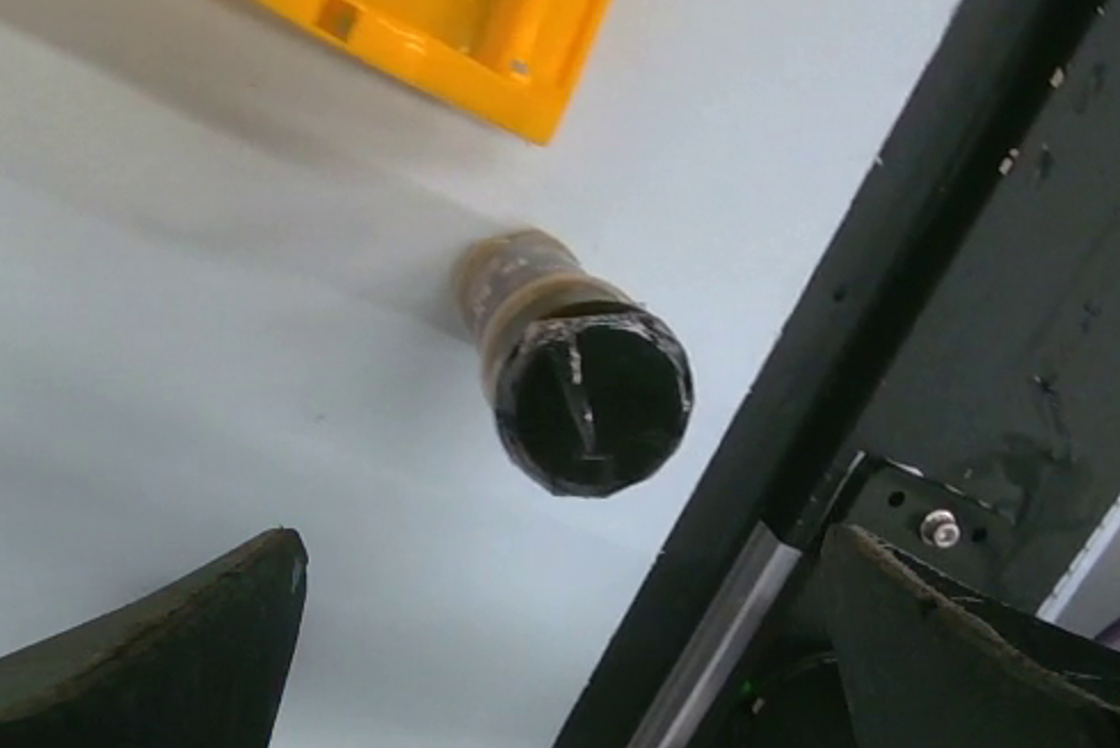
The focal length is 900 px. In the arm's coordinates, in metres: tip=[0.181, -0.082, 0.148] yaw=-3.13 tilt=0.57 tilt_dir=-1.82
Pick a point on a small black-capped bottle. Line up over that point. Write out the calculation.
Small black-capped bottle: pixel (588, 376)
Going straight down, the gripper lands at: (536, 479)
Gap right in the picture ≈ 0.011 m
Gap up in the picture ≈ 0.021 m
Picture right, in the arm's axes = (cos(yaw), sin(yaw)) = (cos(-3.13), sin(-3.13)) = (-1.000, -0.012)
Picture up, in the arm's axes = (-sin(yaw), cos(yaw)) = (0.012, -1.000)
Move = gap right * picture right + gap up * picture up = 0.011 * (-1.000, -0.012) + 0.021 * (0.012, -1.000) = (-0.011, -0.021) m
Goal = tip + move = (0.181, -0.082) + (-0.011, -0.021) = (0.170, -0.103) m
Distance to move = sqrt((-0.011)^2 + (-0.021)^2) = 0.024 m
Lined up already (within 0.02 m)? 0.024 >= 0.02, so no
